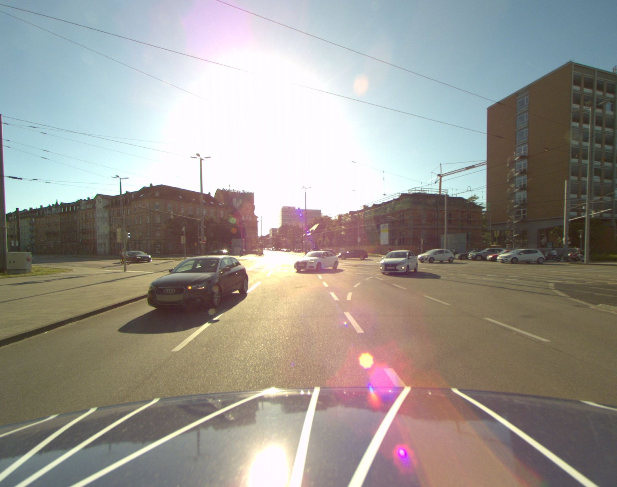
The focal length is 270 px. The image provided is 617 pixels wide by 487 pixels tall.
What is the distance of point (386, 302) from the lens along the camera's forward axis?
810cm

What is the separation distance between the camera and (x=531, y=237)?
193ft

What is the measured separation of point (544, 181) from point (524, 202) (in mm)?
5343

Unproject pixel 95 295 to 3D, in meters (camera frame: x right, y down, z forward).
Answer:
(-7.95, 1.98, 10.24)

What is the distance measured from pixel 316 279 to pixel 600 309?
34.7ft

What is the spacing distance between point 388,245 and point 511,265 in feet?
112

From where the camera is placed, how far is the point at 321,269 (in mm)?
19083

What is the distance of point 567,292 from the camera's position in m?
10.0

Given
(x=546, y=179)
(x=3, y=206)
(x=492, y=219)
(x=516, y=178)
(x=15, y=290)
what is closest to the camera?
(x=15, y=290)

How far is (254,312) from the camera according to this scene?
7.20 m

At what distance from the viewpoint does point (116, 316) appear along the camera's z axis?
7186 mm

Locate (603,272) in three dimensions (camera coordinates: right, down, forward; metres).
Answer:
(18.87, 1.88, 16.32)

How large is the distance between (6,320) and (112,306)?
2069 mm

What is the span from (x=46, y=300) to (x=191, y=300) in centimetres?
701

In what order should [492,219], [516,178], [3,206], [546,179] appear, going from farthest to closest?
[492,219] → [516,178] → [546,179] → [3,206]

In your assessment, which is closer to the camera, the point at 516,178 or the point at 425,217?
the point at 425,217

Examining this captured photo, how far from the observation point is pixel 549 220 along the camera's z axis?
2173 inches

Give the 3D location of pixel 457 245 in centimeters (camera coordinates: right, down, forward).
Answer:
(2814, 36, 4910)

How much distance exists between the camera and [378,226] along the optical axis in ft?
237

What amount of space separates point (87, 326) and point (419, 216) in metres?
59.5

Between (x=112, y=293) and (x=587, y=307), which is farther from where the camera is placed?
(x=112, y=293)

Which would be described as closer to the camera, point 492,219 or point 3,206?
point 3,206

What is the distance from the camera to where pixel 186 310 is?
655 centimetres
